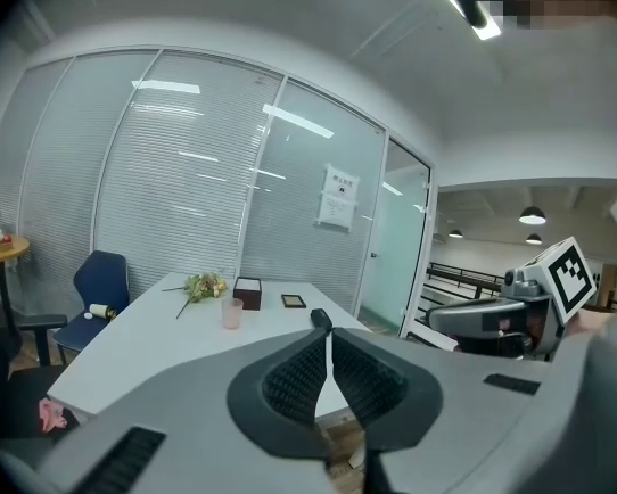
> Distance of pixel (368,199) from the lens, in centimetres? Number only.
151.5
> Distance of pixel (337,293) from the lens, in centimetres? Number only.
150.3
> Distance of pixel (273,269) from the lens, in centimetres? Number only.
124.6
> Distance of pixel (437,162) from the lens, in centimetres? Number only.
195.0
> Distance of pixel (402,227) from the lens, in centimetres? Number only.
191.2
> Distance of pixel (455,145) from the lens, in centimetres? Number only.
174.9
